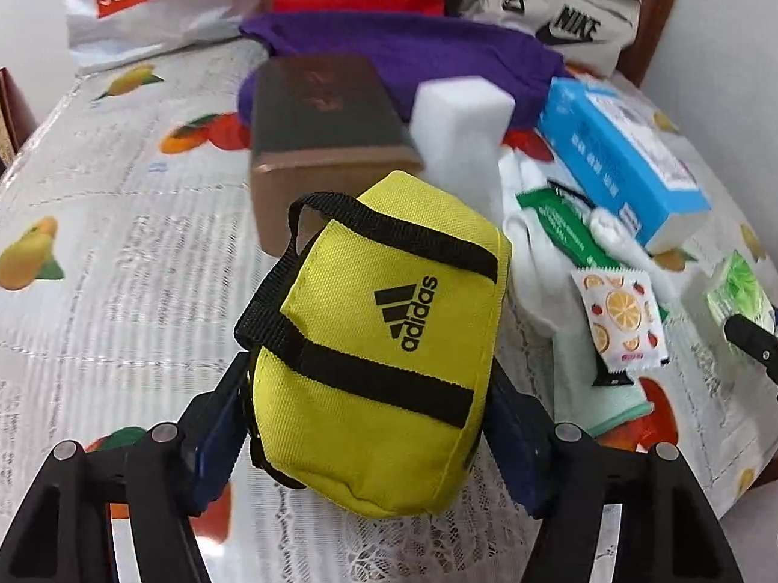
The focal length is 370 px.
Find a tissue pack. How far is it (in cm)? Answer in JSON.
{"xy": [617, 156], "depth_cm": 21.6}
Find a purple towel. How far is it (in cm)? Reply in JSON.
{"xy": [409, 48], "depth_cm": 37.8}
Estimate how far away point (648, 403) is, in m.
0.15
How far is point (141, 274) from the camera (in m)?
0.18
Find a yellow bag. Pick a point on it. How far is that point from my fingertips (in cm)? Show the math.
Where the fingertips would meet: pixel (364, 359), depth ~ 13.1 cm
Yellow bag: pixel (370, 333), depth ~ 10.1 cm
Forward = object depth - fingertip depth = 10.1 - 13.1 = -3.0 cm
Right of the fingertips ~ 0.2 cm
Down from the fingertips ~ -1.5 cm
Total distance = sqrt(forward**2 + right**2 + down**2) = sqrt((-3.0)**2 + 0.2**2 + (-1.5)**2) = 3.4 cm
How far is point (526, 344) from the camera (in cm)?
17.7
